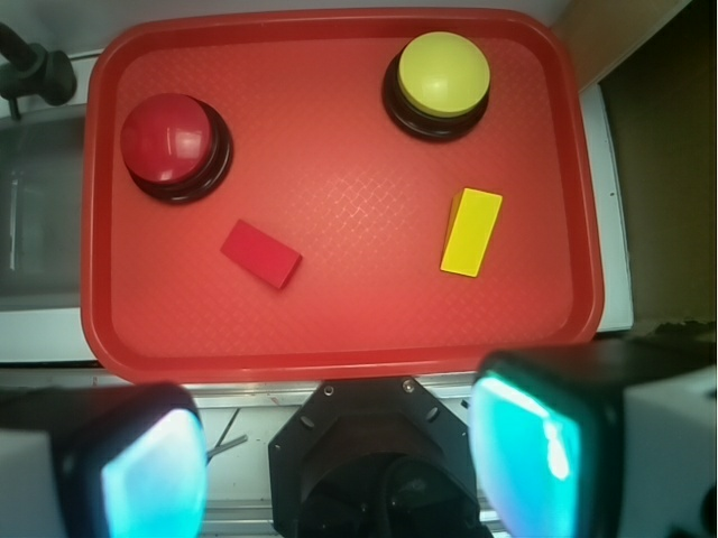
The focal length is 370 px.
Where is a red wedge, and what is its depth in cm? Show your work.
Position in the image: (260, 253)
Edge pixels: (229, 234), (292, 274)
Apparent size = sqrt((292 - 229)**2 + (274 - 234)**2) = 75 px
True size ~ 6.5 cm
Distance = focal length * true size / apparent size = 370 * 6.5 / 75 = 32.1 cm
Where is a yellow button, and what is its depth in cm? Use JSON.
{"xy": [440, 75], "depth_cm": 30.5}
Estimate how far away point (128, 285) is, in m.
0.320
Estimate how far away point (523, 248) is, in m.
0.329
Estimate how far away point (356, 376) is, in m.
0.298
